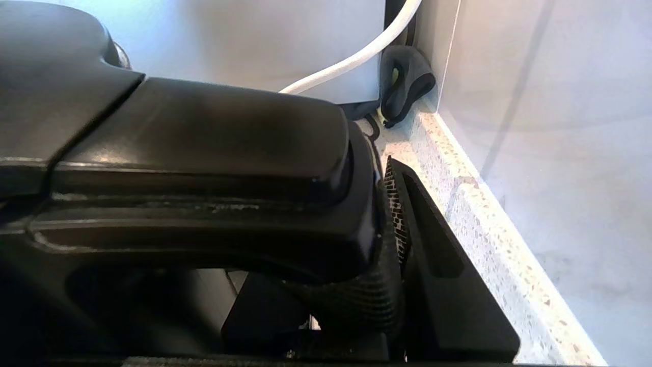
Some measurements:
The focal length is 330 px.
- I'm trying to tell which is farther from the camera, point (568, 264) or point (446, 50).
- point (446, 50)
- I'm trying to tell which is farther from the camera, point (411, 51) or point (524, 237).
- point (411, 51)
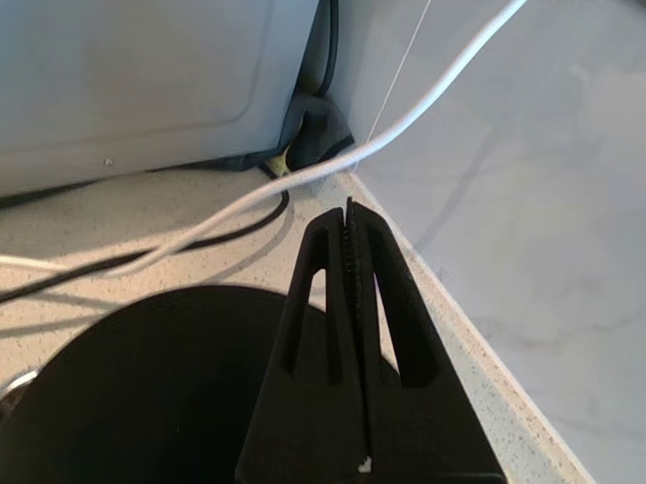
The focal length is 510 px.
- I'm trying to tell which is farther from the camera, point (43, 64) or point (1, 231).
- point (1, 231)
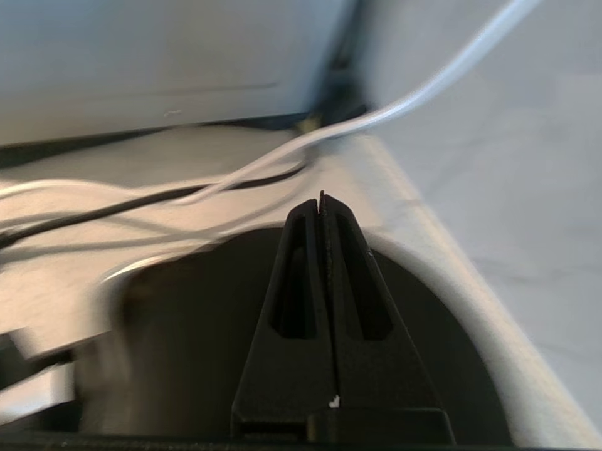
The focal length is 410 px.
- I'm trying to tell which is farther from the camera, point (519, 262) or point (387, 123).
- point (387, 123)
